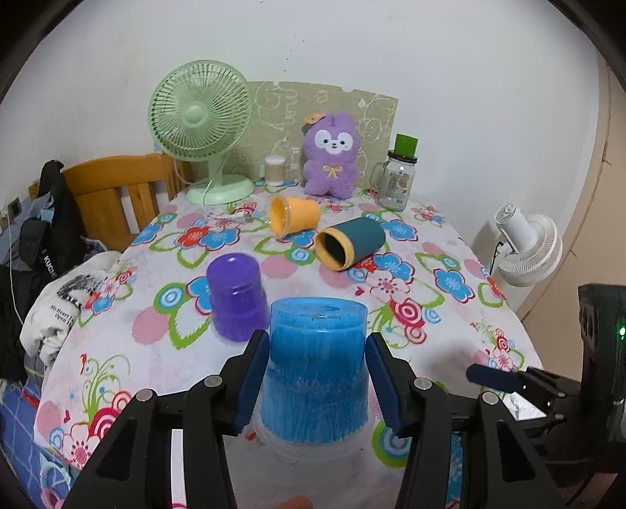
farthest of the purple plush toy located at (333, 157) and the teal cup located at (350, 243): the purple plush toy
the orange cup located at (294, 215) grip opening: 6.2 centimeters
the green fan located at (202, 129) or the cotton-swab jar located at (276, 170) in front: the green fan
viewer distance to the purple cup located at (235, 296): 20.8 centimeters
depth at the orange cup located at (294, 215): 37.7 centimeters
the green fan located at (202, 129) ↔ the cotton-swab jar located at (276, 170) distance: 24.8 centimeters
